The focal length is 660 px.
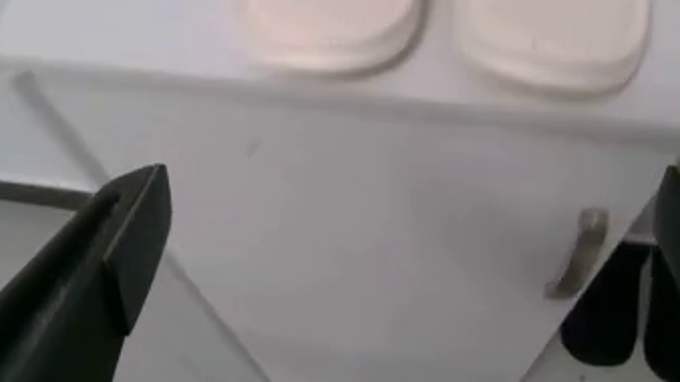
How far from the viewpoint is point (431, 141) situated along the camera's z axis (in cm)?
27.7

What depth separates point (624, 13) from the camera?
259 mm

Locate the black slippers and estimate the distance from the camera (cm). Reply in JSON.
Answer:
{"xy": [676, 348], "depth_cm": 64.6}

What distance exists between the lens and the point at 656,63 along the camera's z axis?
25.2 cm

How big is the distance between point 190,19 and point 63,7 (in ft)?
0.184

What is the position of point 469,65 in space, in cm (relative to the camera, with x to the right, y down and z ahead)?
(5.1, -4.9, 25.7)

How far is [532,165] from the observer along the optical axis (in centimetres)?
28.1

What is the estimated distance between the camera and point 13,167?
3.777 ft

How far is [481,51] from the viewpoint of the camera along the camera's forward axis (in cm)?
25.4

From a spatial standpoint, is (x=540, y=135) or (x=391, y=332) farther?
(x=391, y=332)

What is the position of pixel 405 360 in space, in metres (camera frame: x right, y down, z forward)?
(0.061, 0.158, 0.606)

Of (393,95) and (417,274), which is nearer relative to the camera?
(393,95)

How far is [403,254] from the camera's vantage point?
38.4 cm

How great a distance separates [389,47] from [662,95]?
0.348ft

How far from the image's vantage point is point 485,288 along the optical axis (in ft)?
1.337

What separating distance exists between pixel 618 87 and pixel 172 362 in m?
0.998

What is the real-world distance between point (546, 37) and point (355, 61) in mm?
75

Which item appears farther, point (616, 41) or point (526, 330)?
point (526, 330)
